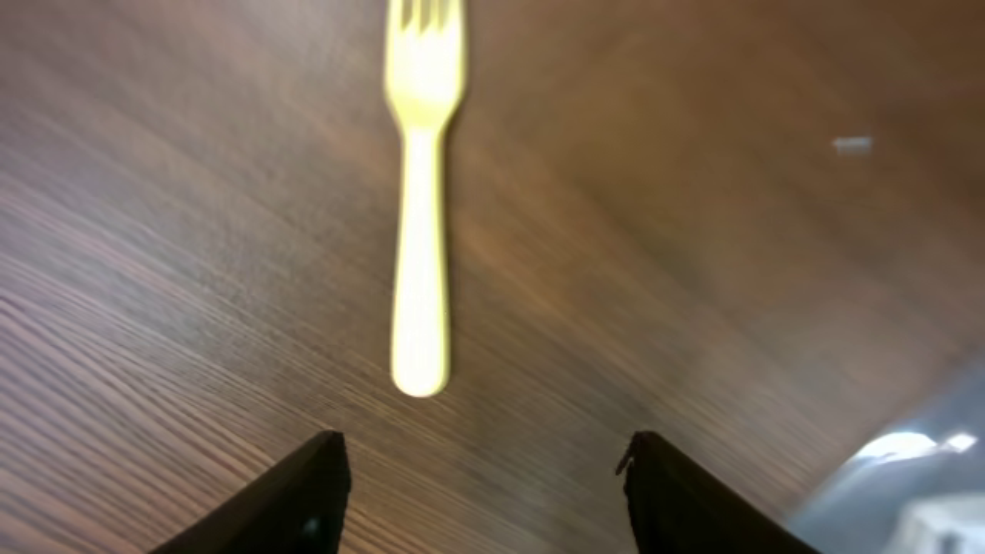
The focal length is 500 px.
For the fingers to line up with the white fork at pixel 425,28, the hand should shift 2.2 centimetres left.
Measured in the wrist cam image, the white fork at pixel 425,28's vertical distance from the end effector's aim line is 7.4 centimetres up.
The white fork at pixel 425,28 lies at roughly 16.9 centimetres from the camera.
